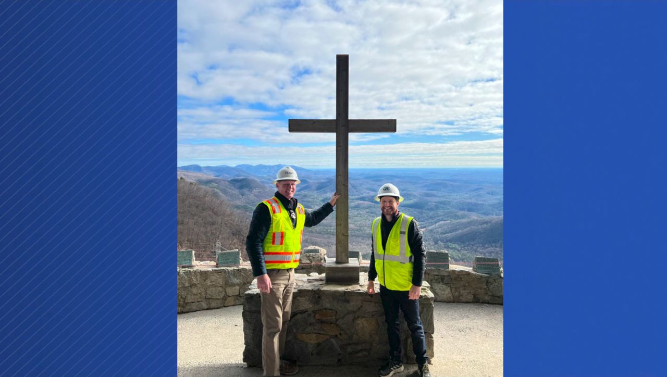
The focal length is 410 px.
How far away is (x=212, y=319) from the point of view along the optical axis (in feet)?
26.5

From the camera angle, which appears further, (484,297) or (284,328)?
(484,297)

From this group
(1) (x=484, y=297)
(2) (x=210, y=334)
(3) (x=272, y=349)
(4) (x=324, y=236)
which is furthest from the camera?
(4) (x=324, y=236)

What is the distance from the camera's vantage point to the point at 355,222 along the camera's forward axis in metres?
28.0

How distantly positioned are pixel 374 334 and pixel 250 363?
1516mm

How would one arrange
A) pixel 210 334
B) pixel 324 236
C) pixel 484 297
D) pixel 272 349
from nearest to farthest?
1. pixel 272 349
2. pixel 210 334
3. pixel 484 297
4. pixel 324 236

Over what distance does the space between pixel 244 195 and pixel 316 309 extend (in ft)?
111

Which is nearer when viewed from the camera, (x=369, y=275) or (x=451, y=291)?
(x=369, y=275)

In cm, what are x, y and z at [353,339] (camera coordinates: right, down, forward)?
(23, 178, 486)

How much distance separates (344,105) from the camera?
16.4 ft

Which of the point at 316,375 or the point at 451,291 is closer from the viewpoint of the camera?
the point at 316,375

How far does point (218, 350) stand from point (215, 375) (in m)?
1.68

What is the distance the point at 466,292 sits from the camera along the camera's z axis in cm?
903

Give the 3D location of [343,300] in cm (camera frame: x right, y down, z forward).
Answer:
(11, 131, 484)

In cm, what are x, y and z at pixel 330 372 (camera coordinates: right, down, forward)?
(-4, 210, 471)

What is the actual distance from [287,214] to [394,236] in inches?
46.1

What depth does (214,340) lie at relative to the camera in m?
6.91

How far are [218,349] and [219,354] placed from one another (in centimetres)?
31

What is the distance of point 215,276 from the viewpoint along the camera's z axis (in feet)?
28.8

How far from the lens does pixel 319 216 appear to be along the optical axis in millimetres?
4820

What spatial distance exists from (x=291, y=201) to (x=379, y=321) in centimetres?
176

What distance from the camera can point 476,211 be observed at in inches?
1939

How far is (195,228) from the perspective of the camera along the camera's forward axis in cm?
2912
